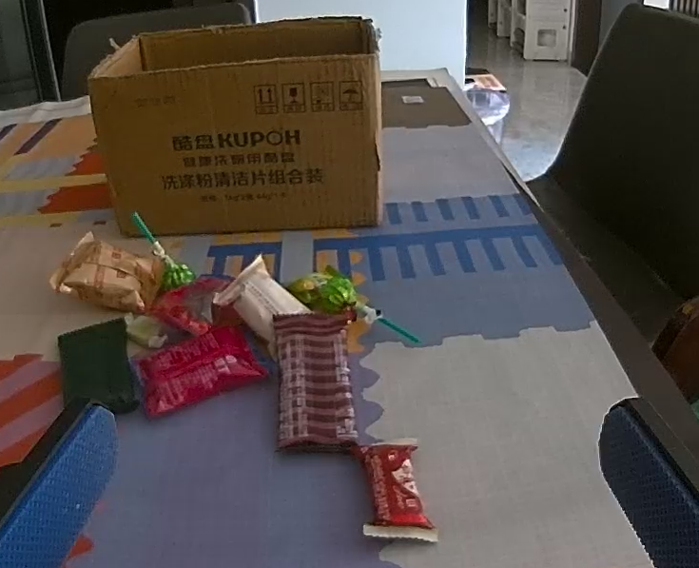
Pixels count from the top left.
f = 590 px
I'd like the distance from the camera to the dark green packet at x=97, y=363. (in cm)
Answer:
35.5 centimetres.
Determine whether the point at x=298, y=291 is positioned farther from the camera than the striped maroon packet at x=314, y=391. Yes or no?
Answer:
Yes.
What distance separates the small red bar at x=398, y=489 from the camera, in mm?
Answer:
266 millimetres.
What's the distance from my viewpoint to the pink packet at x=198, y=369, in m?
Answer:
0.339 metres.
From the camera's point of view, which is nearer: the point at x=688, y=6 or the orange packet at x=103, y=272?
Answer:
The orange packet at x=103, y=272.
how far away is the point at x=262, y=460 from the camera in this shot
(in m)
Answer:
0.305 metres.
